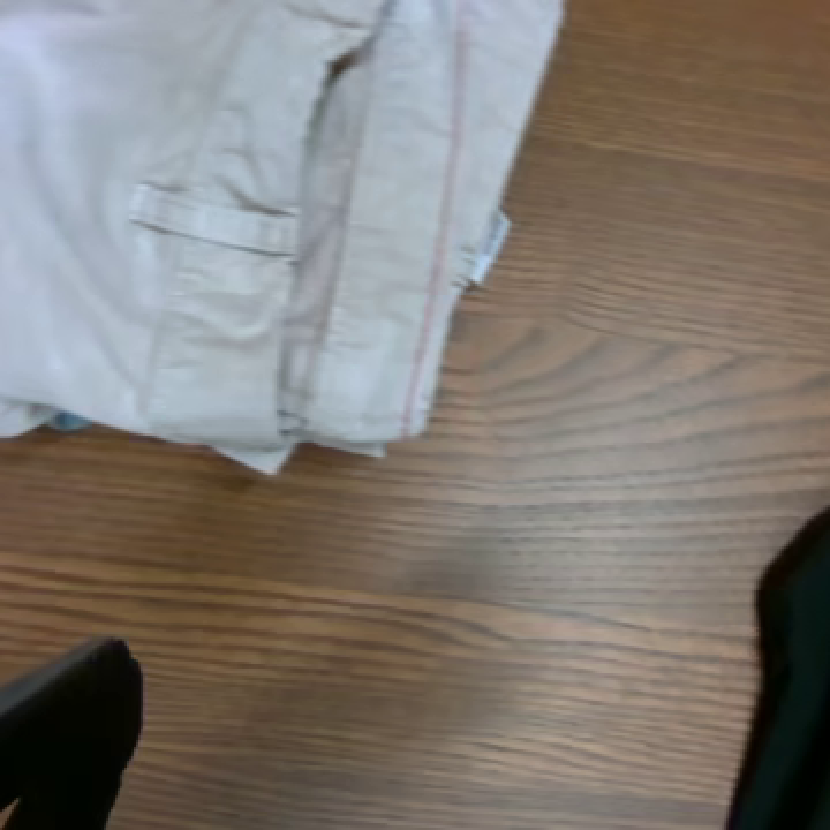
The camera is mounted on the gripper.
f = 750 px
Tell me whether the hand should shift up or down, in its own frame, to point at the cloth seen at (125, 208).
You'd move up.
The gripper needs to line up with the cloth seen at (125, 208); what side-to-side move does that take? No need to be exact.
12 cm to the left, approximately.
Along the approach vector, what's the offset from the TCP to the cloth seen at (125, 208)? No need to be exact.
Looks like 18 cm.
